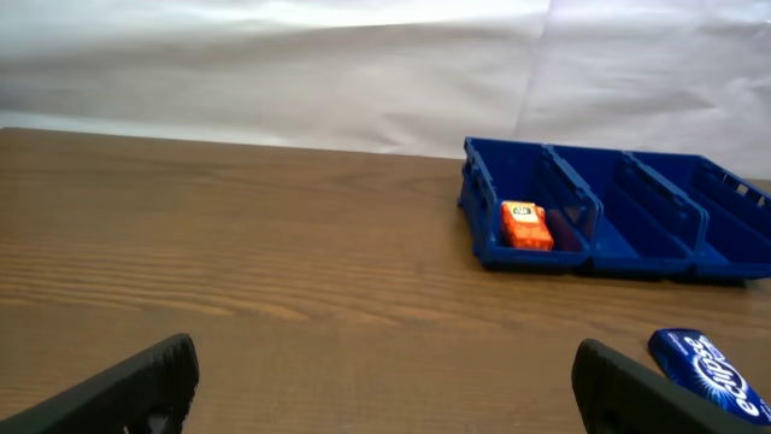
Input: For alignment with the orange box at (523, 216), is a left correction of the hand required?
Output: No.
Input: What's the camera depth reading for the blue mint pack? Round it.
Output: 28 cm.
Input: how far forward along the gripper's pointing direction is the orange box relative to the finger tips
Round it.
Output: 29 cm.
Input: Lateral offset direction of the blue mint pack relative to the TCP: left or right?
Output: Right.
